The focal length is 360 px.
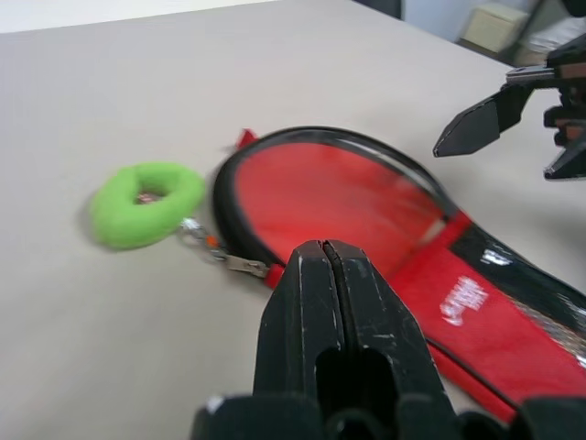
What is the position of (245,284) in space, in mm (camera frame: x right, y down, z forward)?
(-27, 36, 207)

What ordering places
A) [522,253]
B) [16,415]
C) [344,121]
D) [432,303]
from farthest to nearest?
[344,121] → [522,253] → [432,303] → [16,415]

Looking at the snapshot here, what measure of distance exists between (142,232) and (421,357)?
184 mm

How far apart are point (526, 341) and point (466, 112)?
0.140m

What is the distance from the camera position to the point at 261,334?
68mm

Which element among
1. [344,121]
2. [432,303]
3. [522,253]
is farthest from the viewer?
[344,121]

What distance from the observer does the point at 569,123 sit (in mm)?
213

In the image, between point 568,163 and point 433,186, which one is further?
point 433,186

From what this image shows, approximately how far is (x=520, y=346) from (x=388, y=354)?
0.183m

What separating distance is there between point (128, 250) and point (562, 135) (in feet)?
0.895

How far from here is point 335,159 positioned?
29.9 cm

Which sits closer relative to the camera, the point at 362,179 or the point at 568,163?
the point at 568,163

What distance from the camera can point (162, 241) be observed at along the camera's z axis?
217 millimetres

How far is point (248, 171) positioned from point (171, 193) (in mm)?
56

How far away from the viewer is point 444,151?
22.6 centimetres

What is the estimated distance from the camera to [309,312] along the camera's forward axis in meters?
0.064

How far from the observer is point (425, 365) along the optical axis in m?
0.060

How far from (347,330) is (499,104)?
0.223m

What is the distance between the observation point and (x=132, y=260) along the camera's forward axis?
205 millimetres

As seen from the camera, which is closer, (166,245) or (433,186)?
(166,245)

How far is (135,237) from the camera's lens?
207 mm

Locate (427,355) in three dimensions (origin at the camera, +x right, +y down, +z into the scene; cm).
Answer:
(2.3, 2.3, 6.1)

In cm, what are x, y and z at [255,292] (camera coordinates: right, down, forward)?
(-2.1, 4.0, 20.5)
